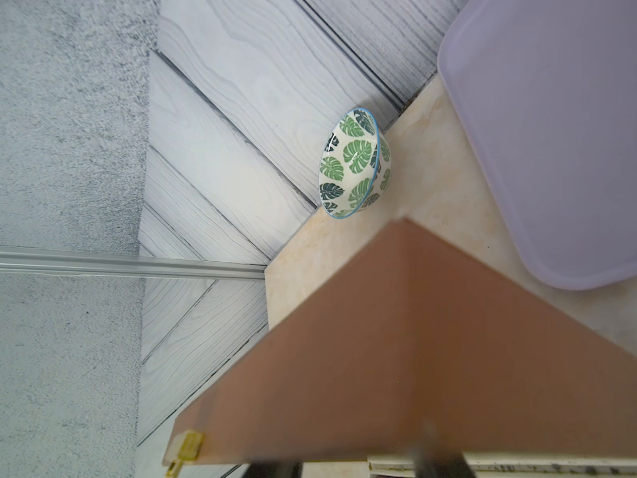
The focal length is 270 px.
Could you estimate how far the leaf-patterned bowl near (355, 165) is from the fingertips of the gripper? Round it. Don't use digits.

Thirty-two centimetres.

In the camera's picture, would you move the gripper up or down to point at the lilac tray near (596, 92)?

Up.

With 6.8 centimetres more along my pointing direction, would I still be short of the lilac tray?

Yes.

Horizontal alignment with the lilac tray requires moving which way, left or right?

Right.

